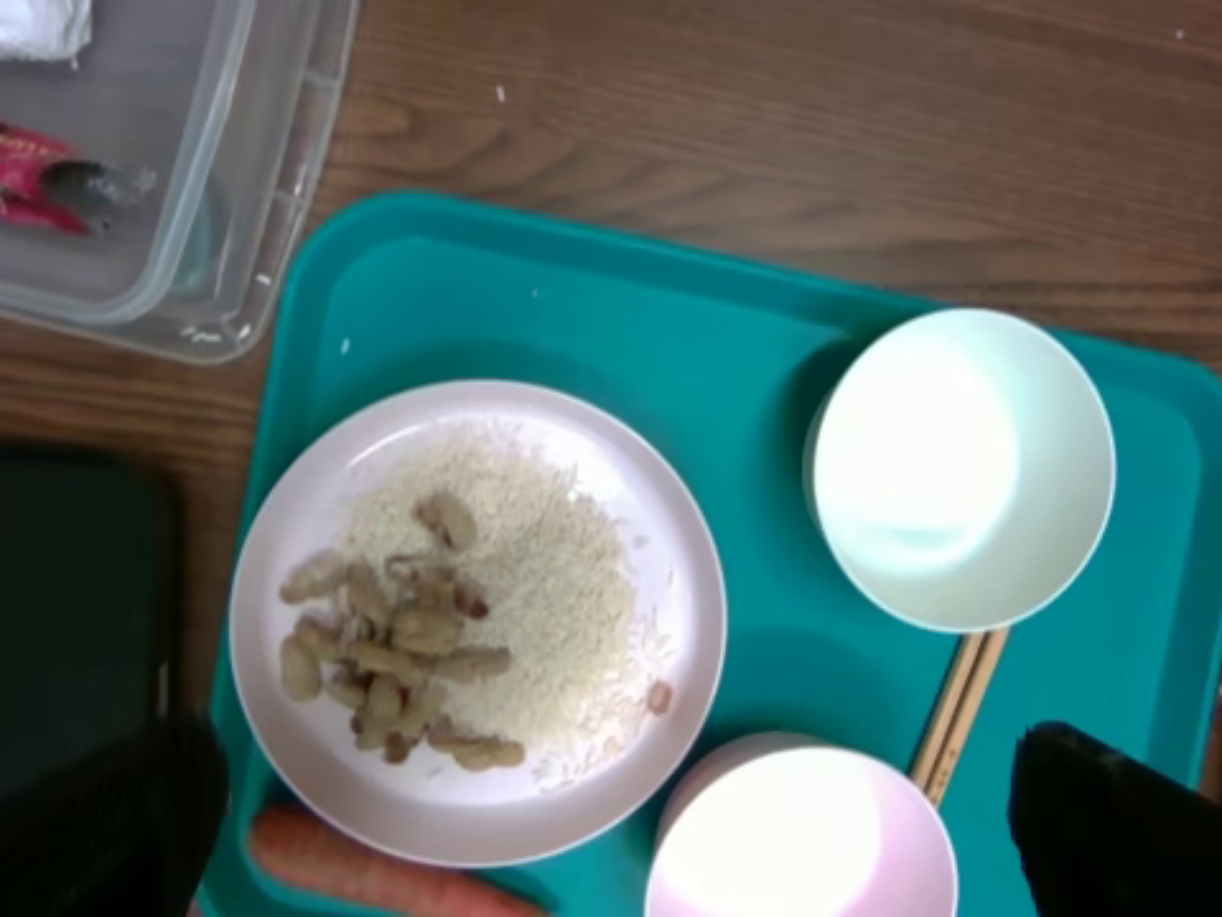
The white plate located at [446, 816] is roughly 18.6 cm across.
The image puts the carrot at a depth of 30.5 cm.
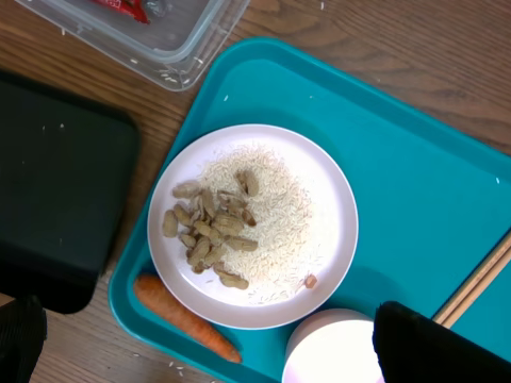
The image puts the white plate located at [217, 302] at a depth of 33.1 cm.
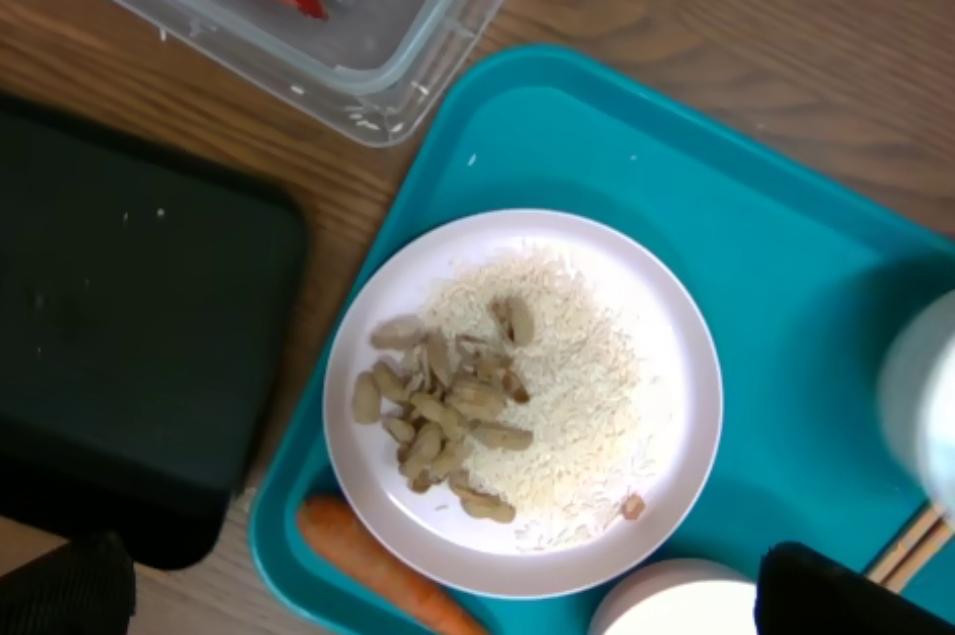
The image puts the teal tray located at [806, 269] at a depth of 31.5 cm.
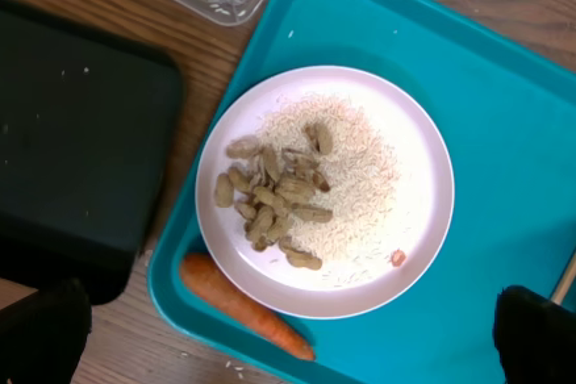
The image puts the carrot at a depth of 31.2 cm.
